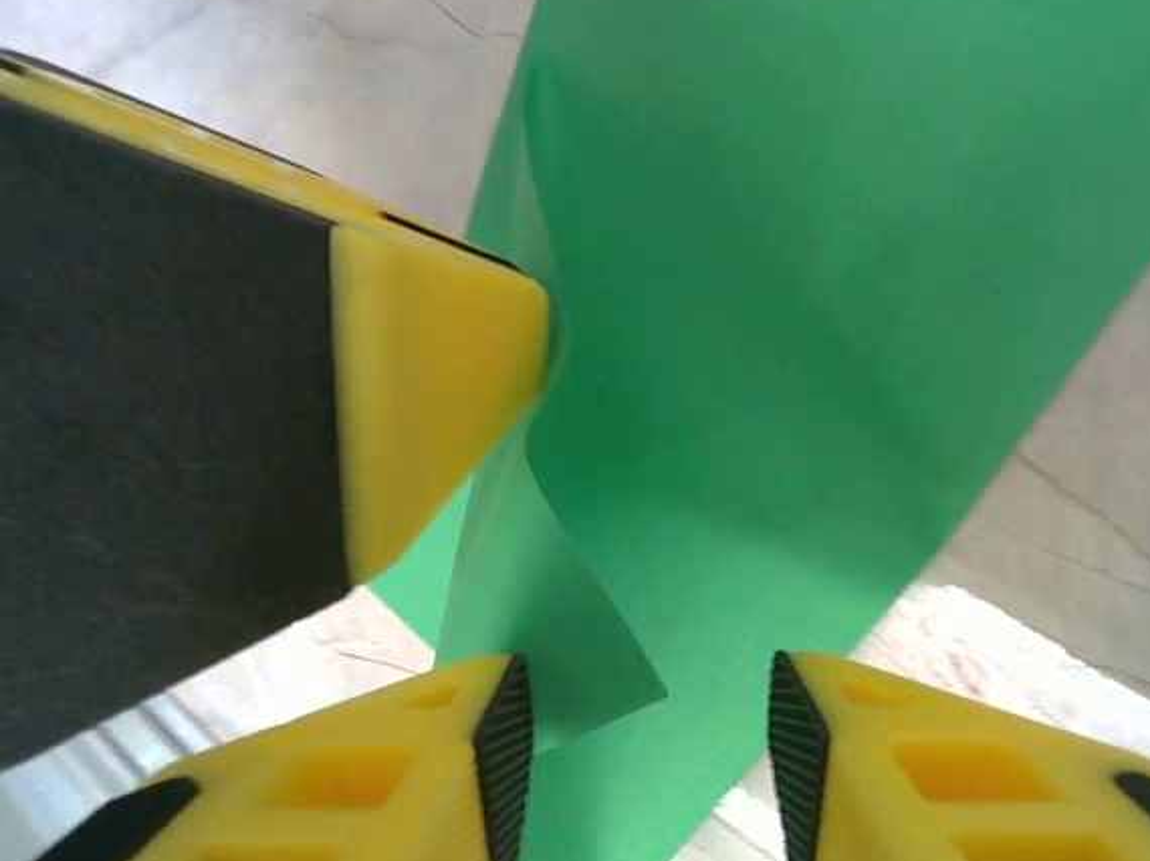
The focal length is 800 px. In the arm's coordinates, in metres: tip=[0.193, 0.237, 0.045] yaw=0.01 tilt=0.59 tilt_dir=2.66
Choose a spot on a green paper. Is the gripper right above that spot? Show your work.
Green paper: at (844, 168)
Spot straight below the gripper: (771, 575)
Error right in the image ≈ 0.011 m
Error up in the image ≈ 0.061 m
Image right, in the arm's axes = (cos(yaw), sin(yaw)) = (cos(0.01), sin(0.01)) = (1.000, 0.010)
Image up, in the arm's axes = (-sin(yaw), cos(yaw)) = (-0.010, 1.000)
Move = error right × image right + error up × image up = 0.011 × (1.000, 0.010) + 0.061 × (-0.010, 1.000) = (0.010, 0.061) m
New position = tip + move = (0.193, 0.237) + (0.010, 0.061) = (0.203, 0.298) m
Distance to move = √(0.010² + 0.061²) = 0.062 m
Lined up (within 0.02 m)? 0.062 ≥ 0.02, so no
